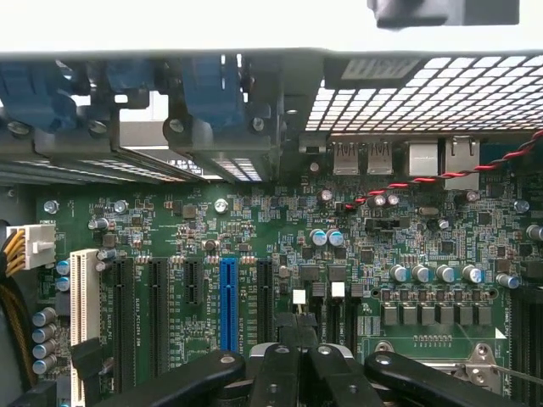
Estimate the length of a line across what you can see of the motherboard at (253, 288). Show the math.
Physical span ≈ 27.2 cm
Opposite edges: (40, 297), (512, 278)
Apparent span = √((512 − 40)² + (297 − 278)²) = 472 px
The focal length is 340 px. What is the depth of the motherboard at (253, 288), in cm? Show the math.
Distance from the camera = focal length × physical span / apparent span = 340 × 27.2 / 472 = 19.6 cm
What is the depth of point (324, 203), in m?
0.193
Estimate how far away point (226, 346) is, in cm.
18.6
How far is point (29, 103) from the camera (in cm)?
7.3
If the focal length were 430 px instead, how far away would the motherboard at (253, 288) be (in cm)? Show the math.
Distance from the camera = focal length × physical span / apparent span = 430 × 27.2 / 472 = 24.8 cm
